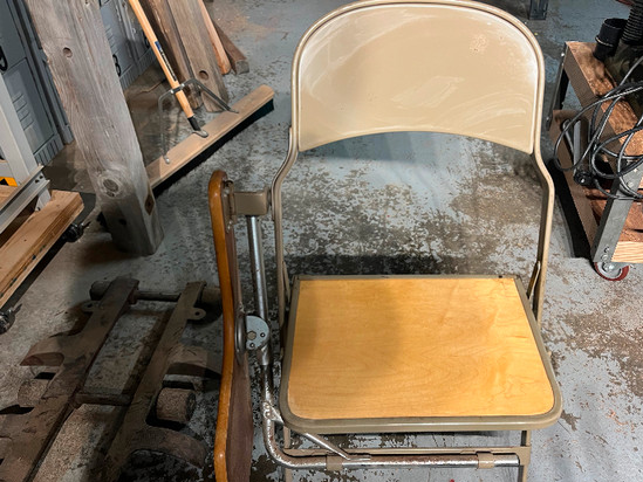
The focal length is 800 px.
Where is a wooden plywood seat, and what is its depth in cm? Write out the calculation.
Position in the image: (415, 356)
Edge pixels: (288, 353), (548, 363)
Size in pixels = √((548 - 288)² + (363 - 353)²) = 260 px
Actual size ≈ 39.0 cm
Distance = focal length · actual size / size in pixels = 800 · 39.0 / 260 = 120.0 cm
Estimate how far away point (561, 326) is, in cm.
168.9
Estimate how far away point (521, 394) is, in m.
1.14
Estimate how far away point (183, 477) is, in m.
1.40
